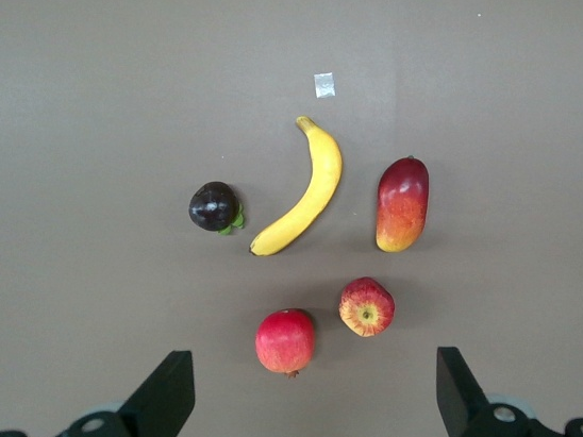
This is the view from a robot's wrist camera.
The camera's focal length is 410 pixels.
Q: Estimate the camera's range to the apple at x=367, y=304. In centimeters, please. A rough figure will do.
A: 51 cm
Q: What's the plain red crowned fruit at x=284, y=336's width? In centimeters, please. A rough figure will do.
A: 7 cm
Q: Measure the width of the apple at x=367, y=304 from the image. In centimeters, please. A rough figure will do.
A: 7 cm
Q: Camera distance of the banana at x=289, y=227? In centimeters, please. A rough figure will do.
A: 52 cm
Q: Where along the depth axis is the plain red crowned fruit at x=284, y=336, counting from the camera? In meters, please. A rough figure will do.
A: 0.51 m
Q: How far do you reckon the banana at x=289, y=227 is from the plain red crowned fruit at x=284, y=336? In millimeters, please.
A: 137 mm
